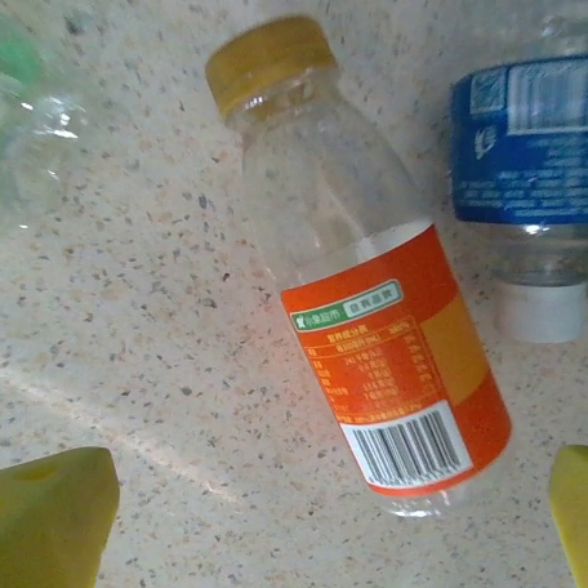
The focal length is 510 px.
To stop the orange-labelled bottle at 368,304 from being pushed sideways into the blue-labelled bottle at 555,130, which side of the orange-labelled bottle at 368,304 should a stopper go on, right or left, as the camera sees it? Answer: right
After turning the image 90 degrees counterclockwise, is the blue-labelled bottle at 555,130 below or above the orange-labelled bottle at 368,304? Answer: above
